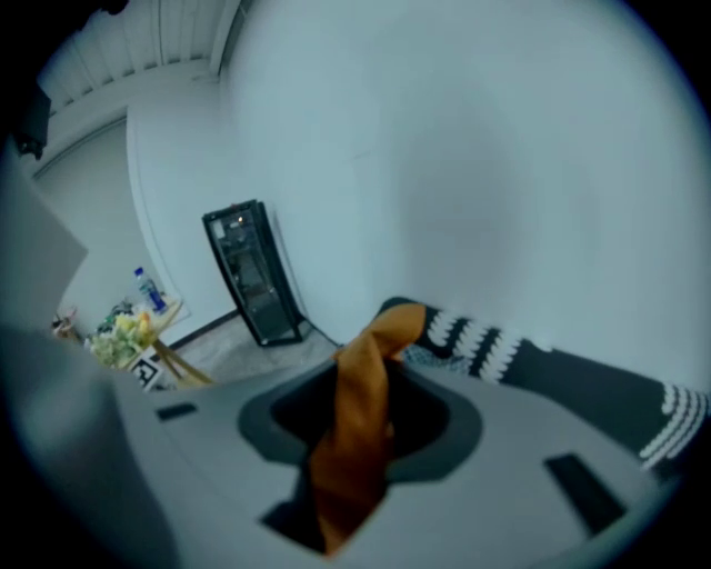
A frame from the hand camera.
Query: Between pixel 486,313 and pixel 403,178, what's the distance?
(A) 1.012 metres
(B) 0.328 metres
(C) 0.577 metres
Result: B
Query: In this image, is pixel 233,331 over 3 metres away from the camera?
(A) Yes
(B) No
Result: B
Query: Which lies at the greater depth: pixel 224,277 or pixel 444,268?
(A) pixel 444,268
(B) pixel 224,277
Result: B
